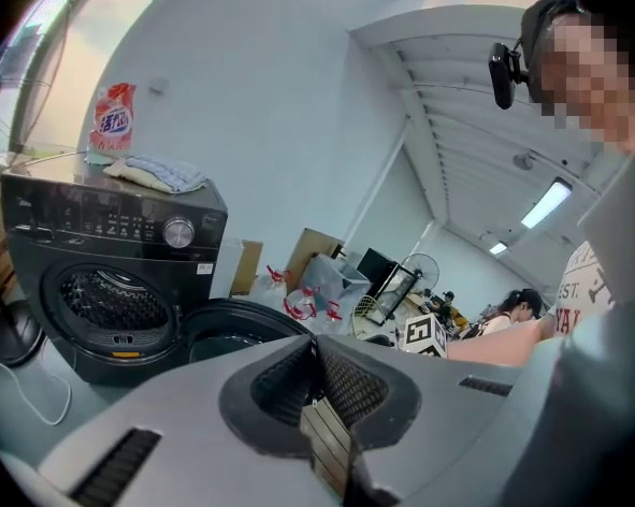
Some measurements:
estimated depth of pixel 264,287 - 1.03 metres.
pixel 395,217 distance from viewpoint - 2.65 metres.
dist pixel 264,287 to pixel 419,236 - 4.56 metres.
